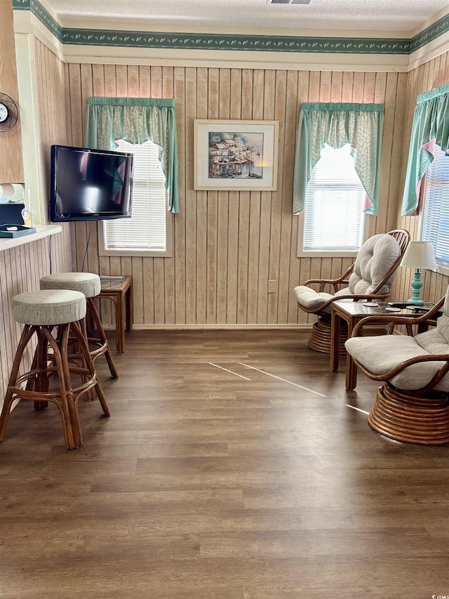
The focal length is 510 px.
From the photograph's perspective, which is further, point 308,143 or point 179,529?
point 308,143

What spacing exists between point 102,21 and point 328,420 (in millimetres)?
4006

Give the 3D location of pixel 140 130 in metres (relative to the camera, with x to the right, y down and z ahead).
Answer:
(-0.80, -1.60, 4.81)

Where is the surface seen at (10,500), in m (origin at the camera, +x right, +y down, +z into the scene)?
(-0.99, 0.93, 2.34)

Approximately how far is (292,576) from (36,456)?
1524 mm

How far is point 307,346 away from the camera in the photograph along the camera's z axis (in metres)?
4.73

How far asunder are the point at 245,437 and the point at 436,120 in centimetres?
303

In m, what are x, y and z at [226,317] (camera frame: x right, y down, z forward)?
(0.03, 0.18, 5.29)

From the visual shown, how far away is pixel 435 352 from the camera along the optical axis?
303cm

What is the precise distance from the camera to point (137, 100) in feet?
15.6

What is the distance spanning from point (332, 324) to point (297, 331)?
3.95ft

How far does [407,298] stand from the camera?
4879 mm

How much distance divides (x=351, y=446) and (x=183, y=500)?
1.05m

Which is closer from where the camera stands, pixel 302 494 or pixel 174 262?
pixel 302 494

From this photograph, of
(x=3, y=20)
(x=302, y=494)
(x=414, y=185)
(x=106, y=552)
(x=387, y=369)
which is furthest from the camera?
(x=414, y=185)

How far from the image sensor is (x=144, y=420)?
318 cm

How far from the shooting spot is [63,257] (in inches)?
186

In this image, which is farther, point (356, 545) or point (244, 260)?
point (244, 260)

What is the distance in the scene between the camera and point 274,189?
5039 millimetres

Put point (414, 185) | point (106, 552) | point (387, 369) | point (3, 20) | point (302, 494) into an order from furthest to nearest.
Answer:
point (414, 185) → point (3, 20) → point (387, 369) → point (302, 494) → point (106, 552)

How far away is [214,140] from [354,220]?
1.63 m

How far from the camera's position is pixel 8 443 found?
2.87 m

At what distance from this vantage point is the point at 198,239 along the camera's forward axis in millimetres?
5117
